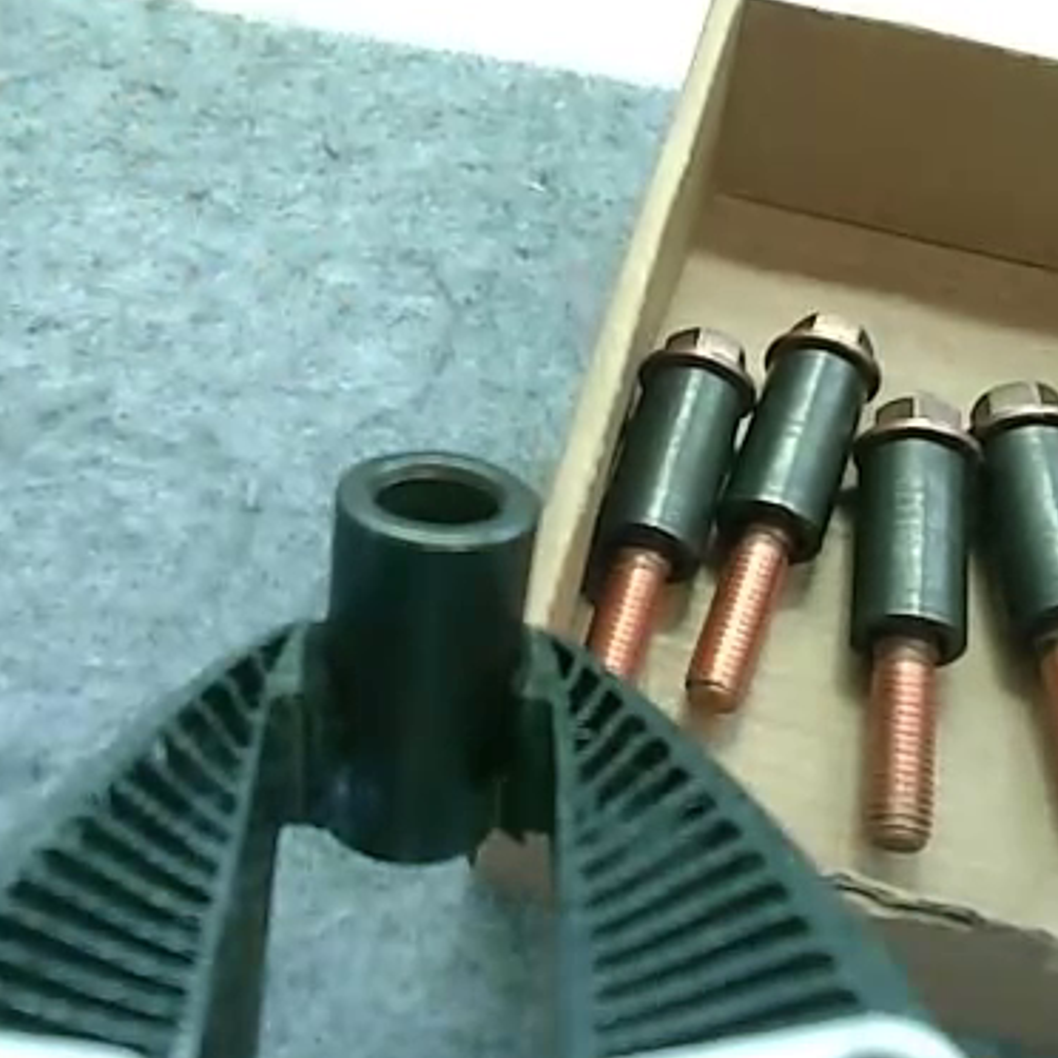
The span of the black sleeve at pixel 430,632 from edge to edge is 2 cm.
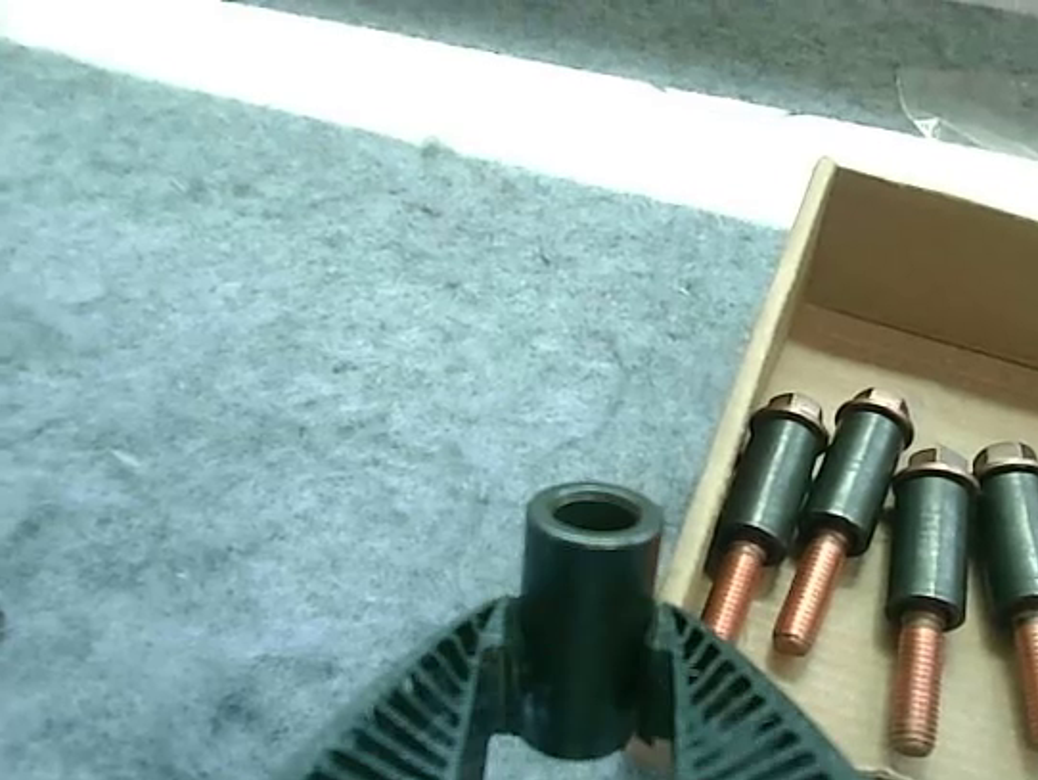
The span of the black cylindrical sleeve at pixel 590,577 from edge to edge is 2 cm.
